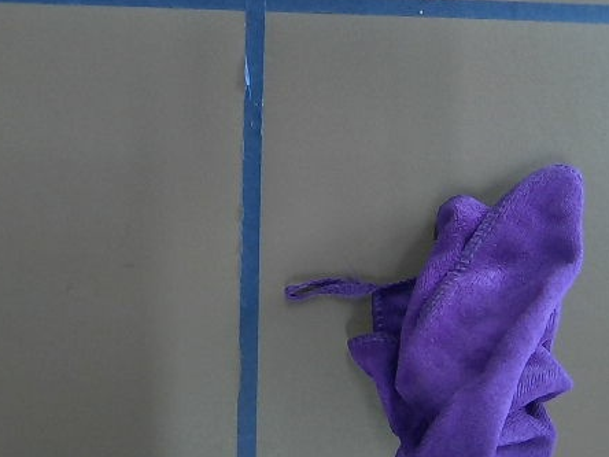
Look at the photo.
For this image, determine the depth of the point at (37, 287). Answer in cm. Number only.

32.1

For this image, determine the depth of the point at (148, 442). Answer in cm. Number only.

32.6

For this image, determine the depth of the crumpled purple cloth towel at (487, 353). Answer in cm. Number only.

28.0

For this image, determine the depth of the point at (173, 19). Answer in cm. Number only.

32.5

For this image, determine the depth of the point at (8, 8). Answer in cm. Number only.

31.8

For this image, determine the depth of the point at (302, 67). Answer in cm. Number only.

33.1

